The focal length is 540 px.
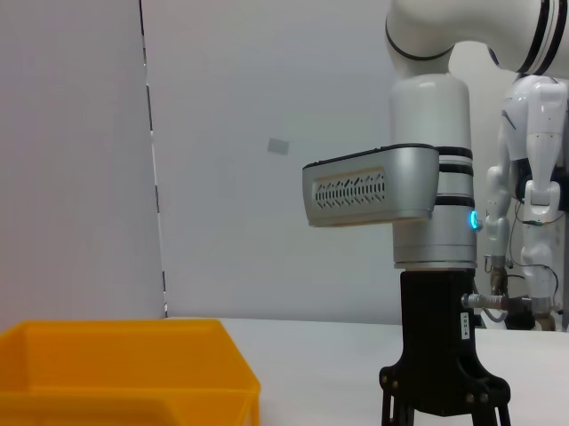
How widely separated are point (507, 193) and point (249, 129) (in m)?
1.736

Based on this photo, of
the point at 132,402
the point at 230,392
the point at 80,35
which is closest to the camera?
the point at 132,402

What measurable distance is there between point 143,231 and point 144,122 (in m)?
0.160

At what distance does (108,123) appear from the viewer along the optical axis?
2.336 ft

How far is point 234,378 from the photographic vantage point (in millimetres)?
465

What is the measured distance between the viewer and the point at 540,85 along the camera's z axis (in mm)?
1750

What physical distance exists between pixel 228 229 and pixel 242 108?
0.181 metres

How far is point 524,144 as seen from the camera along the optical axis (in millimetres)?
1888

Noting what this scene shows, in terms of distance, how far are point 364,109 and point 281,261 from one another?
251 mm

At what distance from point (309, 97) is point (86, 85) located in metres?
0.295

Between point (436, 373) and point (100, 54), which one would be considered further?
point (100, 54)

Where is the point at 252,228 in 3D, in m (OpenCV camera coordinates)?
(-0.040, 0.019, 0.811)

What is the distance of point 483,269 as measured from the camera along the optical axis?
2.416m

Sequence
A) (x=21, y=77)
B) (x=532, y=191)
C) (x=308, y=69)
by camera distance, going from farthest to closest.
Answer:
(x=532, y=191)
(x=308, y=69)
(x=21, y=77)

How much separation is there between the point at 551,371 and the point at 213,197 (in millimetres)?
493

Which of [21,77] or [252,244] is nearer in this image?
[21,77]

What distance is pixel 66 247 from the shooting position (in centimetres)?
62.2

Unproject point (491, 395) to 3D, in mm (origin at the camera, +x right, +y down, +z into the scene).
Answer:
(134, 114, 345)

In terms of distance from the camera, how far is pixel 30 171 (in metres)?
0.569

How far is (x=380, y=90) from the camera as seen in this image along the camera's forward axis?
2.450 ft

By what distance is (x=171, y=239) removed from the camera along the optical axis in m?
0.838

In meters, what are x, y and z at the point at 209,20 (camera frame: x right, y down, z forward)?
(-0.099, -0.280, 0.781)

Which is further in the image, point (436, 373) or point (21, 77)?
point (21, 77)
